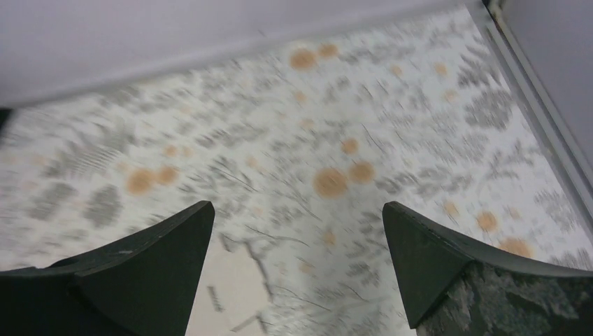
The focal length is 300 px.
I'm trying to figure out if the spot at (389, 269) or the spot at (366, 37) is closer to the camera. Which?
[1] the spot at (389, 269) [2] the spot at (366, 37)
[1] the spot at (389, 269)
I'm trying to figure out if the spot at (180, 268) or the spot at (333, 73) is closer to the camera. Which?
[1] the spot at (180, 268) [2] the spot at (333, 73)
[1] the spot at (180, 268)
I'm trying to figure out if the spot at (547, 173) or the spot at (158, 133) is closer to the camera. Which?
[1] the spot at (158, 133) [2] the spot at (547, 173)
[2] the spot at (547, 173)
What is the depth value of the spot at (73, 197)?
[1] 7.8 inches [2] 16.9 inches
[2] 16.9 inches
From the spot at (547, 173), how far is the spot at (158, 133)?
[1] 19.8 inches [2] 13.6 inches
[1] 19.8 inches
